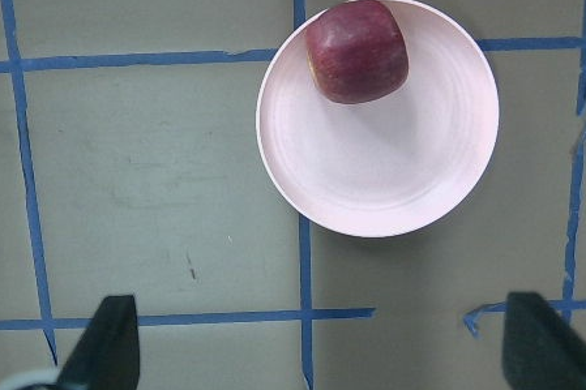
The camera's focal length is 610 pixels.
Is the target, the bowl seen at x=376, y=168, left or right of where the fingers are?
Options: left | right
right
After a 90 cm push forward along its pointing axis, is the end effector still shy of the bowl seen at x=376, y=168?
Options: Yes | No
No
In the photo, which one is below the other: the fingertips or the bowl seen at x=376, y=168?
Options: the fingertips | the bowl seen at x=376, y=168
the fingertips
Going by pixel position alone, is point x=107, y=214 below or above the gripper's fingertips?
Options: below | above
above
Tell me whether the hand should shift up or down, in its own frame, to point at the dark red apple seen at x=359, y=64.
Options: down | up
up
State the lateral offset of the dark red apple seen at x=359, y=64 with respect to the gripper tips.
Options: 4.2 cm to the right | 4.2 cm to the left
4.2 cm to the right
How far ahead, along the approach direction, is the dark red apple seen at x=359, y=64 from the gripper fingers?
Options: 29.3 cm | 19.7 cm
29.3 cm
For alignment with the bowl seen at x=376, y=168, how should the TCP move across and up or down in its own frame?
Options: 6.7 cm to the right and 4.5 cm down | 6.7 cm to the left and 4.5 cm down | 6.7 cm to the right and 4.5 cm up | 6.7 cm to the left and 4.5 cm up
6.7 cm to the right and 4.5 cm down
